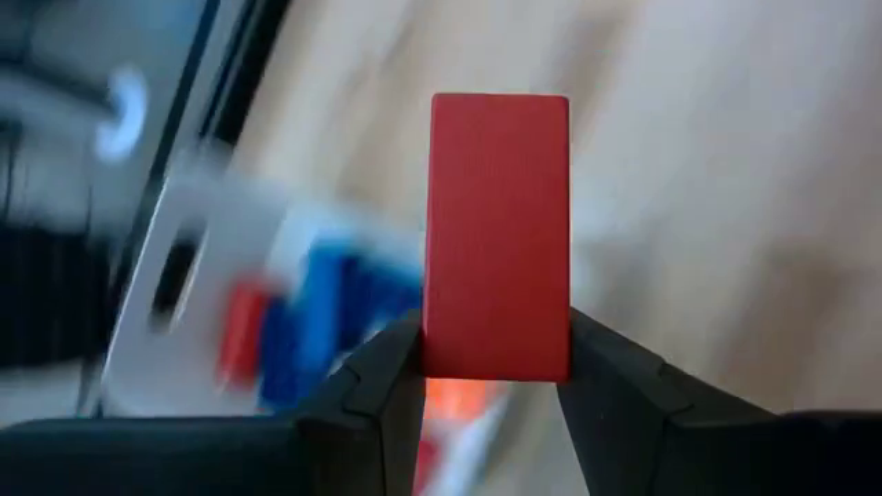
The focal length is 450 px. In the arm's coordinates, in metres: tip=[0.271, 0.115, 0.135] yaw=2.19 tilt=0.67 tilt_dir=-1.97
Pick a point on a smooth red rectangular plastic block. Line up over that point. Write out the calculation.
Smooth red rectangular plastic block: pixel (498, 236)
Going straight down, the gripper lands at: (486, 329)
Gap right in the picture: about 0.011 m
Gap up in the picture: about 0.017 m
Picture right, in the arm's axes = (cos(yaw), sin(yaw)) = (cos(2.19), sin(2.19)) = (-0.580, 0.814)
Picture up, in the arm's axes = (-sin(yaw), cos(yaw)) = (-0.814, -0.580)
Move = gap right * picture right + gap up * picture up = 0.011 * (-0.580, 0.814) + 0.017 * (-0.814, -0.580) = (-0.020, -0.001) m
Goal = tip + move = (0.271, 0.115) + (-0.020, -0.001) = (0.251, 0.114) m
Length of the move = sqrt((-0.020)^2 + (-0.001)^2) = 0.02002 m
Lined up before the move (within 0.02 m)? 0.02002 >= 0.02, so no
